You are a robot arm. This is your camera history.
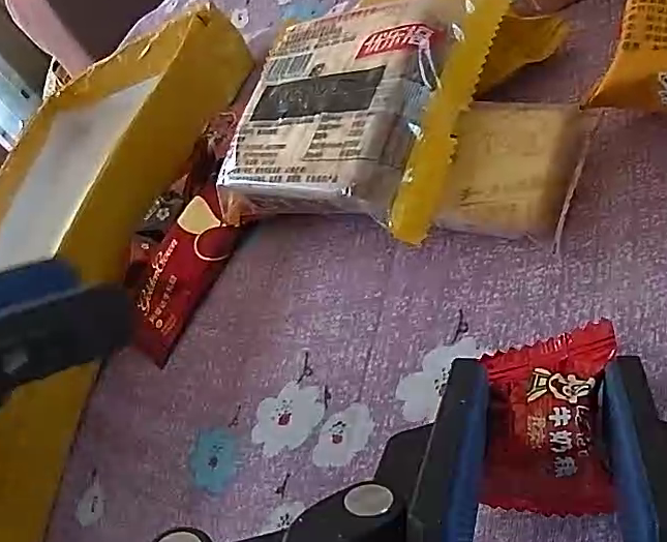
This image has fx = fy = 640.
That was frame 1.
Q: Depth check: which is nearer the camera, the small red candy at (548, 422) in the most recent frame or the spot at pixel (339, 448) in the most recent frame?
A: the small red candy at (548, 422) in the most recent frame
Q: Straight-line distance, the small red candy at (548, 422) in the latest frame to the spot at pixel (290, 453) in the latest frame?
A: 84 mm
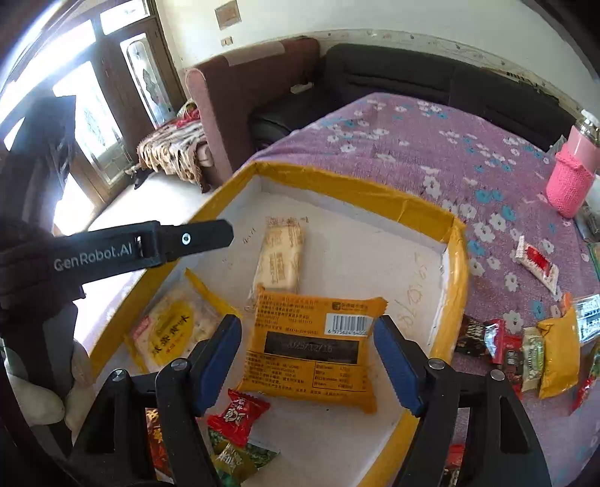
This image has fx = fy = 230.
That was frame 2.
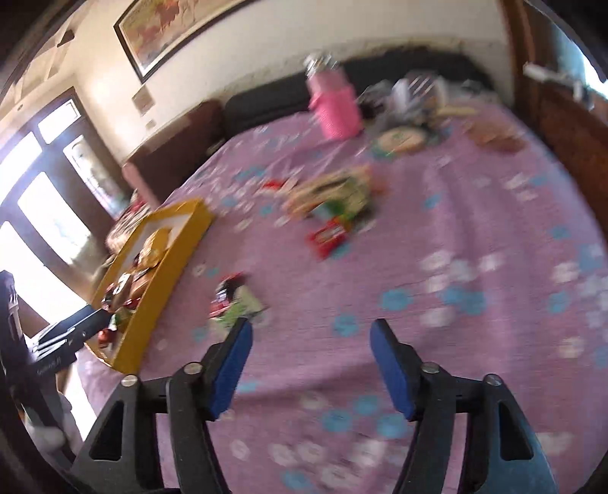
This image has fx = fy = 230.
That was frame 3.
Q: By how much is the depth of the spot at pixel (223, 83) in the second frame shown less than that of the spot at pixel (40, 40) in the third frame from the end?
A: 523 mm
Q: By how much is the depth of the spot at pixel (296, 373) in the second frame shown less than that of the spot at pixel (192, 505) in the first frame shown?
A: 51 mm
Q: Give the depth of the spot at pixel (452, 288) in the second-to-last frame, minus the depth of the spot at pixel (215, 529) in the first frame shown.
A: -33 mm
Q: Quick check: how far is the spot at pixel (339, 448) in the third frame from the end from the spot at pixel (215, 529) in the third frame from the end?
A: 49 mm
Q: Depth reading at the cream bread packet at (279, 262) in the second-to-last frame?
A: 191 mm
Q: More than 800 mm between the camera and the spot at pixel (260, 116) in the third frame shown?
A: yes
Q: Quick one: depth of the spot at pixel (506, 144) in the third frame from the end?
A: 161 mm
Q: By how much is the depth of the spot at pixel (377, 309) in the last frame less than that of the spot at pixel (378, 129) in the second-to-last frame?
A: 146 mm
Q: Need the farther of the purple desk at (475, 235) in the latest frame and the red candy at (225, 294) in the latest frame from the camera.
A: the red candy
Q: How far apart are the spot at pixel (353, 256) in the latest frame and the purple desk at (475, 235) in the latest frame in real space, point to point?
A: 133 mm
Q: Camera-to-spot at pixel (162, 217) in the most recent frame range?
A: 437 mm
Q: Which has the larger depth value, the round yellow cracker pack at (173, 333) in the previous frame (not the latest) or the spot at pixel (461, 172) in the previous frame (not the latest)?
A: the spot at pixel (461, 172) in the previous frame (not the latest)
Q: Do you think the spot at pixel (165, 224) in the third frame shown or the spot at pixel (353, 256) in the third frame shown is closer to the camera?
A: the spot at pixel (353, 256) in the third frame shown
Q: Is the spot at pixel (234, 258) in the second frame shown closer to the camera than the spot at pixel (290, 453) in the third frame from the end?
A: no
